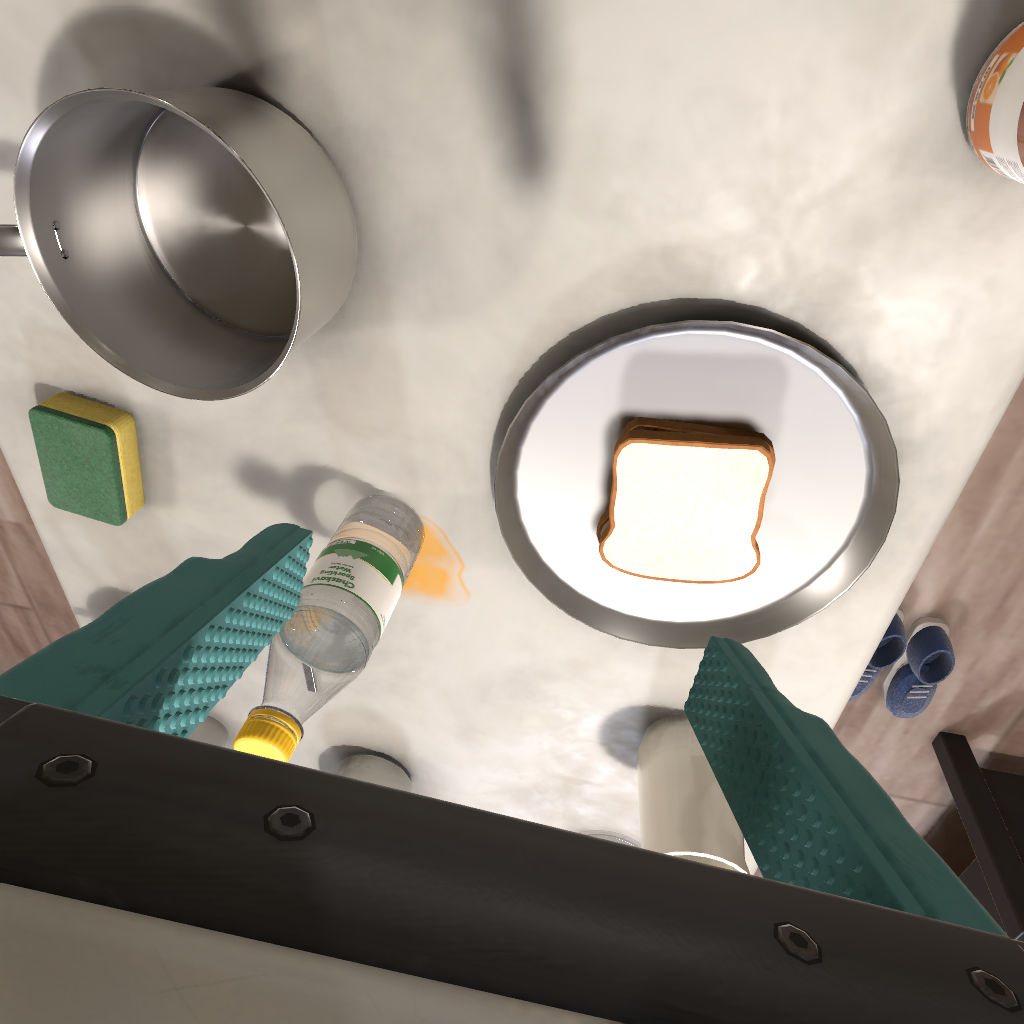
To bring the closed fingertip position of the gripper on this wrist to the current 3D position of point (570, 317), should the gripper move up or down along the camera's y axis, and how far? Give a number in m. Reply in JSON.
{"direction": "up", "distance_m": 0.152}

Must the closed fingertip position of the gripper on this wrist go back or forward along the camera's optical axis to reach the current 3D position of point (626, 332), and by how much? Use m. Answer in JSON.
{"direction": "forward", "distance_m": 0.232}

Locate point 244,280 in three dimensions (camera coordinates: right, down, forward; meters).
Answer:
(-0.175, -0.151, 0.436)

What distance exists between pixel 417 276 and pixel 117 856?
0.405 meters

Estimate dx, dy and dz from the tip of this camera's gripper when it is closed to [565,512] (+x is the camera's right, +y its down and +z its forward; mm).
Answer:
(42, -30, 313)

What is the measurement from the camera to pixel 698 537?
455mm

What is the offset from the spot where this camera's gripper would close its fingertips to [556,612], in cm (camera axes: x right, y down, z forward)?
(3.9, 5.4, 37.5)

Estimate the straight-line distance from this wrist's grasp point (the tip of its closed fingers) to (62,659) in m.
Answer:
0.109

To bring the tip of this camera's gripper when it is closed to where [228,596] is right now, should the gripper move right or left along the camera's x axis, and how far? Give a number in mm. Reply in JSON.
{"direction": "left", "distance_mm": 52}

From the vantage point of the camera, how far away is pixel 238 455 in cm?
52.4

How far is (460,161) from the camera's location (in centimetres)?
37.7

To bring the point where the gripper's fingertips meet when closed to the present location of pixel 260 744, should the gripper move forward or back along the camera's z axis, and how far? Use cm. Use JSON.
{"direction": "forward", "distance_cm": 17.3}

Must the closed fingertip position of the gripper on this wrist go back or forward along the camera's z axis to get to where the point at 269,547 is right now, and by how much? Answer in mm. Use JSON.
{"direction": "back", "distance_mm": 27}

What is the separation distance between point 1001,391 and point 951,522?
1.046 m

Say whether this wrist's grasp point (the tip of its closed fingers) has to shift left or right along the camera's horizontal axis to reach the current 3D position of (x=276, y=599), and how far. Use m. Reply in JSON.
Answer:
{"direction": "left", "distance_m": 0.054}

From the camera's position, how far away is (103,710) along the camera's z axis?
87mm

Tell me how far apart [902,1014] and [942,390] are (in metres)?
0.425

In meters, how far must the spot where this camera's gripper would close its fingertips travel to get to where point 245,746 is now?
0.246

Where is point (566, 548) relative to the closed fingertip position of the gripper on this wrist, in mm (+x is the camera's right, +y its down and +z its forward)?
(44, -2, 332)

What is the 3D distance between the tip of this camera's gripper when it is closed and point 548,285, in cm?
28.1
